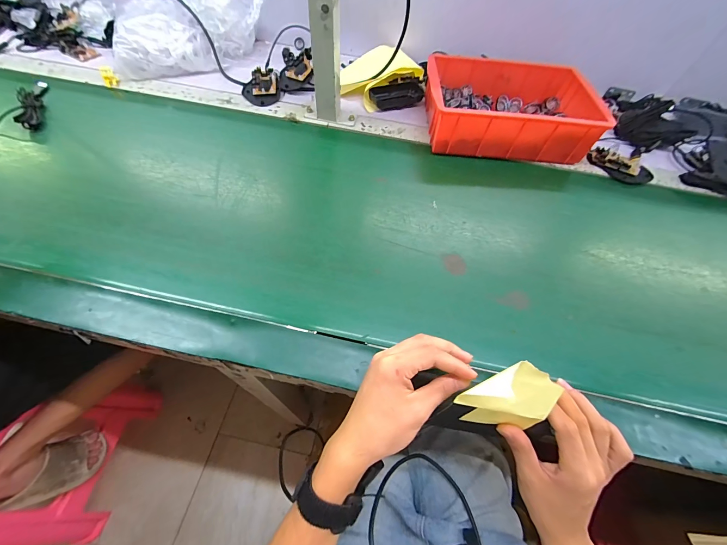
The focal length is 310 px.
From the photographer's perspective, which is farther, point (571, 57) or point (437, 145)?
point (571, 57)

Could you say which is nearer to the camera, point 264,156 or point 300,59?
point 264,156

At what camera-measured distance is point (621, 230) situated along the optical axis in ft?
1.549

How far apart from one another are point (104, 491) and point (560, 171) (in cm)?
138.2

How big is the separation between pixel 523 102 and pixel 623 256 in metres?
0.384

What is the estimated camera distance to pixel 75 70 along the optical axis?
1.981ft

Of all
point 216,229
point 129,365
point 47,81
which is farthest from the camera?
point 129,365

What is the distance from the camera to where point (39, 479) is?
652 mm

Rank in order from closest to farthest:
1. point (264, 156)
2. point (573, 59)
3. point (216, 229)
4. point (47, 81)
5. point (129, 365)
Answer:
point (216, 229), point (264, 156), point (47, 81), point (129, 365), point (573, 59)

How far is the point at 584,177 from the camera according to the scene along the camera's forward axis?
550mm

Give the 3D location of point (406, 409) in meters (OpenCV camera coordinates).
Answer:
(0.039, 0.123, 0.273)

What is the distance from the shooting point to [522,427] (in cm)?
31.7

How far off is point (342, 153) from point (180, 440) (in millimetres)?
973

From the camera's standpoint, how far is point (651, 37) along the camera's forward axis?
0.701m

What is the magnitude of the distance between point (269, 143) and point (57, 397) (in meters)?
0.668

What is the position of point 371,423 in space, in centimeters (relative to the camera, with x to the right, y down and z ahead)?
(0.7, 13.2, 26.6)

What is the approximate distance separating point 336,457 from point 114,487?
1005 mm

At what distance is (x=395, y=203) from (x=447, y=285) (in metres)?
0.159

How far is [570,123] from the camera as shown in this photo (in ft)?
1.627

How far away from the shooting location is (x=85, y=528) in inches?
30.59

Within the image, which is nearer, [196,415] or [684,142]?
[684,142]

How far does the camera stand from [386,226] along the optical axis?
447 mm

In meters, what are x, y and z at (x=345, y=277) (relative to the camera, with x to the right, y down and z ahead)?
(-0.024, 0.006, 0.401)
